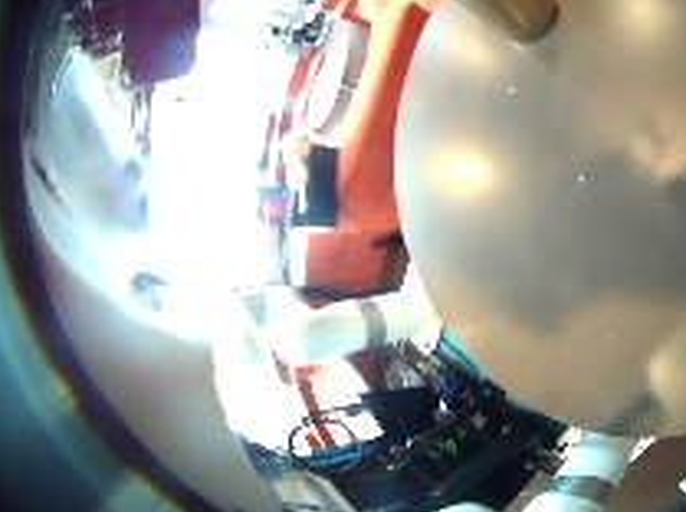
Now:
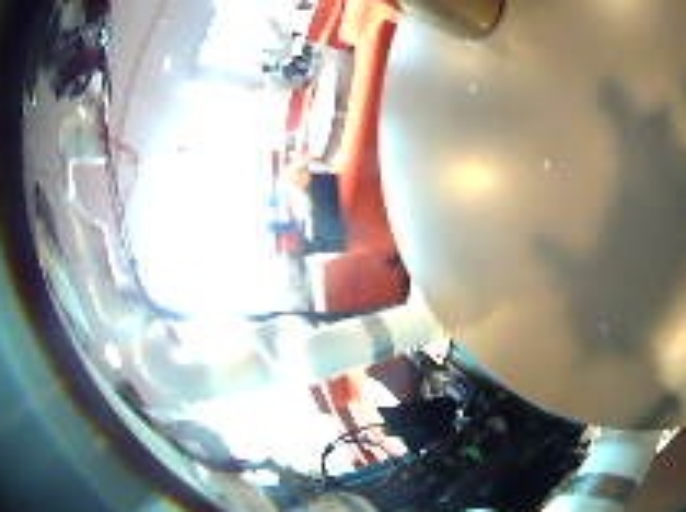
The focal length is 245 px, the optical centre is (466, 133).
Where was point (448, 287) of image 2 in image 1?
[454, 283]
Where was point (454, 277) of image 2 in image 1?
[459, 272]
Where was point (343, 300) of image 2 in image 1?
[323, 276]
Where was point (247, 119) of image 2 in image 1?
[250, 80]
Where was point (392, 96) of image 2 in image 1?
[420, 83]
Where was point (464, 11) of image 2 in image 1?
[515, 12]
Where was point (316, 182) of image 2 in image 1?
[316, 153]
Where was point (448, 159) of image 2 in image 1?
[470, 155]
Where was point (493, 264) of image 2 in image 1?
[504, 265]
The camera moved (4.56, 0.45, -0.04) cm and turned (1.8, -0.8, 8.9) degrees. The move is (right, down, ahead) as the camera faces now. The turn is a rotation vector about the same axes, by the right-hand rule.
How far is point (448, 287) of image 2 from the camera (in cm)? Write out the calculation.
Same point in image 1: (454, 283)
Lens distortion: too large to triangulate
Depth ≈ 34.3 cm
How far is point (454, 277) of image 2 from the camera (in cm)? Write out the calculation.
Same point in image 1: (459, 272)
Lens distortion: too large to triangulate
Depth ≈ 33.7 cm
